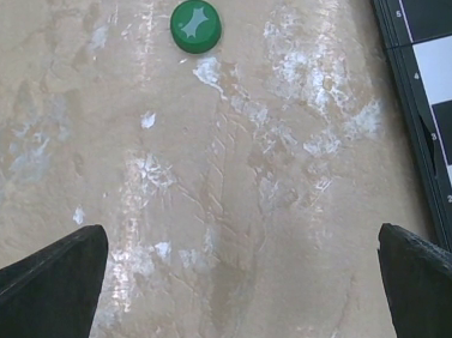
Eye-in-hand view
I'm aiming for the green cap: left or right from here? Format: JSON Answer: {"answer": "left"}
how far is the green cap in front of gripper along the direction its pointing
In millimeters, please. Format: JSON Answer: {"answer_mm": 163}
